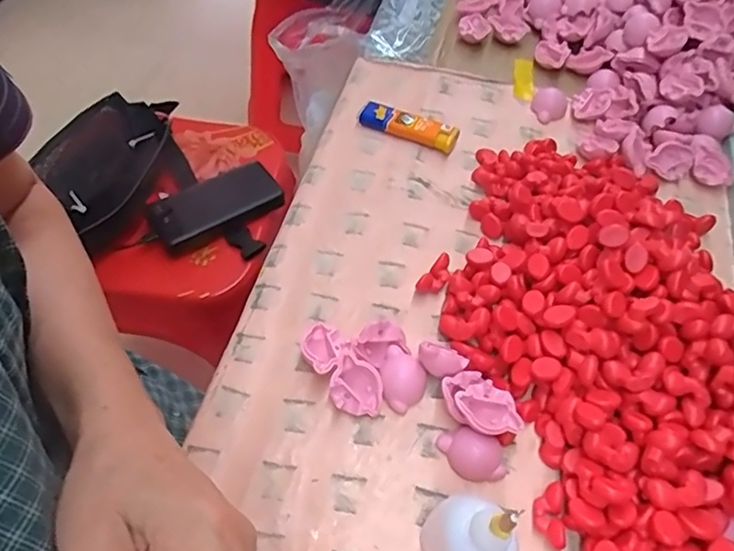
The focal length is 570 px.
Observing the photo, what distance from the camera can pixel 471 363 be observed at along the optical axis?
326 mm

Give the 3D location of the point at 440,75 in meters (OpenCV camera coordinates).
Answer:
(0.064, -0.174, 0.497)

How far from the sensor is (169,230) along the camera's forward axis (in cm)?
67.3

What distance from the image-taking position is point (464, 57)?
53.1 cm

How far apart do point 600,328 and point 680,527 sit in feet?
0.34

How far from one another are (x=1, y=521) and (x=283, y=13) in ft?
3.60

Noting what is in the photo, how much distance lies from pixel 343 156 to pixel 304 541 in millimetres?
273

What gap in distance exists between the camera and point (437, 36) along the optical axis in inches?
21.71

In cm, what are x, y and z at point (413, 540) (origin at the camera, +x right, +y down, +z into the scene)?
(2.4, 13.4, 28.9)

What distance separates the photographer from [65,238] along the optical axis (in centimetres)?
37.2

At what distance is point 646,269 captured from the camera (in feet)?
1.07

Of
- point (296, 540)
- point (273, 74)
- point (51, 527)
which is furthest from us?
point (273, 74)

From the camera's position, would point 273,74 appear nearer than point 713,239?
No

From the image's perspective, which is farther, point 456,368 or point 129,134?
point 129,134

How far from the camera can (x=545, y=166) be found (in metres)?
0.41

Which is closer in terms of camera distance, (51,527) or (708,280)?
(51,527)

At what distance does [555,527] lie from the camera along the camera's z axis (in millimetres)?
287

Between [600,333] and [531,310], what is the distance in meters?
0.04

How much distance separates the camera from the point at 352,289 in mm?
369

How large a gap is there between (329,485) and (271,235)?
0.49m

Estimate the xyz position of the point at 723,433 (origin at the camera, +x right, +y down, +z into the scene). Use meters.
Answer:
(0.183, 0.081, 0.293)

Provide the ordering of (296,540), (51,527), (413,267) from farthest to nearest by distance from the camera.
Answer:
(413,267) → (296,540) → (51,527)

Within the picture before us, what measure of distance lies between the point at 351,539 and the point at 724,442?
7.72 inches
